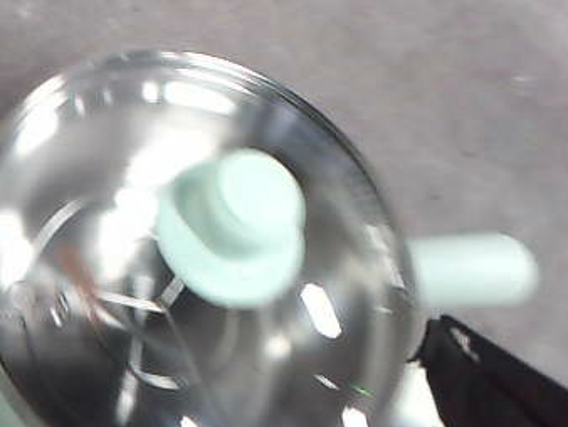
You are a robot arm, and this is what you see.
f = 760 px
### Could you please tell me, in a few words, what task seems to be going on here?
Gripping or moving a lidded pot

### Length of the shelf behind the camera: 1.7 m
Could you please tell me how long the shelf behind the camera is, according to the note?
The shelf behind the camera is 1.7 m long.

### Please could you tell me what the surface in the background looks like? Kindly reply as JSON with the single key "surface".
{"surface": "plain greyish surface"}

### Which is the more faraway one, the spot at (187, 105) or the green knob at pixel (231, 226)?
That would be the spot at (187, 105).

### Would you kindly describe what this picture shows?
A shiny, see-through or reflective round lid with a pale mint-green knob is seen from above, with a matching mint-green handle sticking out to the side and a black gripper finger near its edge.

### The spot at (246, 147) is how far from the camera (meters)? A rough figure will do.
About 0.30 m.

